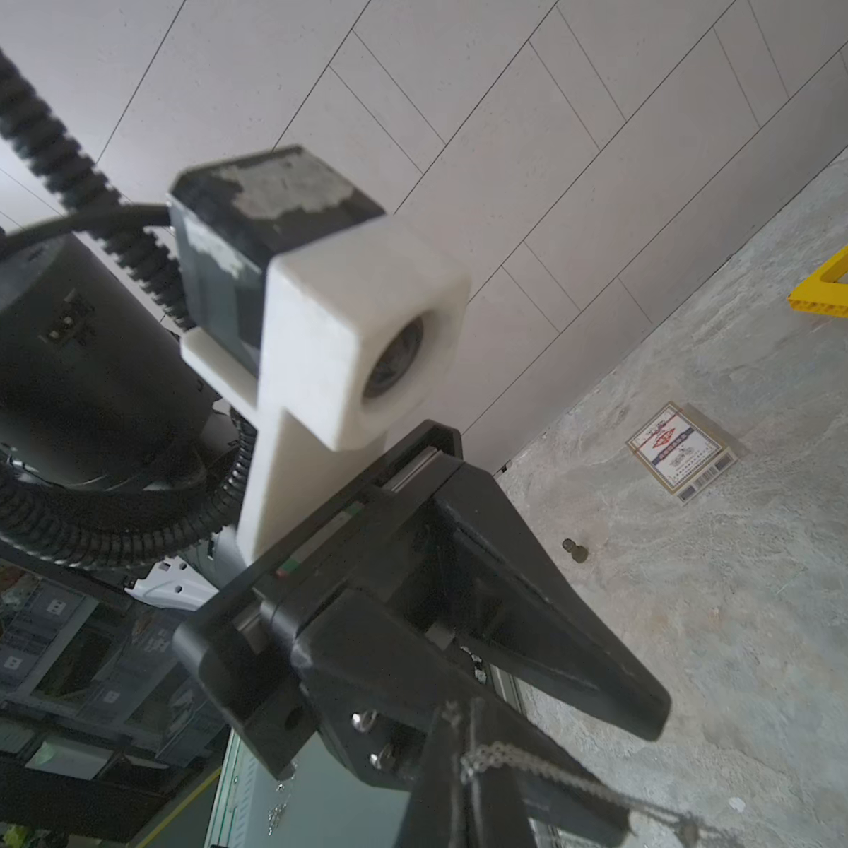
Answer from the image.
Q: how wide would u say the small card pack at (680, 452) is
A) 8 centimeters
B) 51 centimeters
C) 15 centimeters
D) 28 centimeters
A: A
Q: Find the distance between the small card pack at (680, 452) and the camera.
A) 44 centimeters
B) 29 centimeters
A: A
